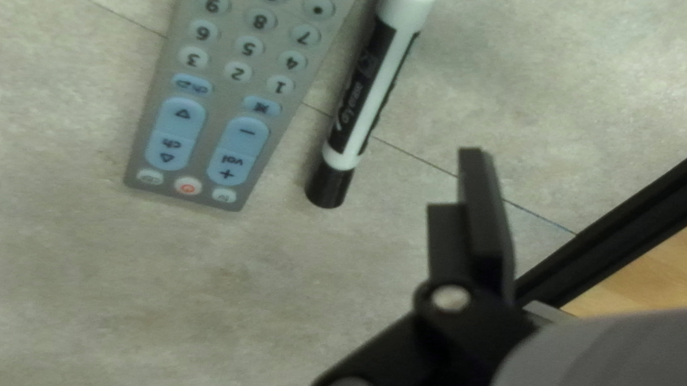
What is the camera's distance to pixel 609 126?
0.919 ft

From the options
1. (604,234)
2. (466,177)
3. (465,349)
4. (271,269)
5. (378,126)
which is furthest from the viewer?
(271,269)

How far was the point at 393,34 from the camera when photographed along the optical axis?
225 mm

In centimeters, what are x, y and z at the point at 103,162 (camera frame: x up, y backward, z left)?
(1.4, -30.1, 10.1)

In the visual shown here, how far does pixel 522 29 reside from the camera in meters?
0.24

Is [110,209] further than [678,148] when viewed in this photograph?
Yes

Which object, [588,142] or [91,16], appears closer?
[91,16]

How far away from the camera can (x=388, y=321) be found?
1.330ft

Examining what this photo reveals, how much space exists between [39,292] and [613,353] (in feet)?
1.17

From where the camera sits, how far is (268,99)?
241 mm

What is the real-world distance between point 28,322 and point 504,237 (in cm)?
35.2

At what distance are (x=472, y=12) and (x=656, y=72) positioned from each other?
0.277 ft

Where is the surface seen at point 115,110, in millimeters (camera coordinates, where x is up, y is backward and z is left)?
(33, -279, 89)

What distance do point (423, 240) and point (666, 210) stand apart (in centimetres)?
12.1

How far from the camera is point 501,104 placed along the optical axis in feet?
0.89

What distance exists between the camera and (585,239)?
1.094 ft

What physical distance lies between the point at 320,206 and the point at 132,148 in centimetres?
8.1

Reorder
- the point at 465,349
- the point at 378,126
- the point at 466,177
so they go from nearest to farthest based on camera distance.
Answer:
the point at 465,349 → the point at 466,177 → the point at 378,126

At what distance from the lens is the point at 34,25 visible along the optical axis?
0.815 ft

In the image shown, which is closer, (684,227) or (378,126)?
(378,126)

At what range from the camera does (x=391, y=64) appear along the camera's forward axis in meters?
0.23

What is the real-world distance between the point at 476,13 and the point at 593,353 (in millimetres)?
185

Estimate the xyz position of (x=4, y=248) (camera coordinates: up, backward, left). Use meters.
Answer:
(-0.026, -0.347, 0.160)
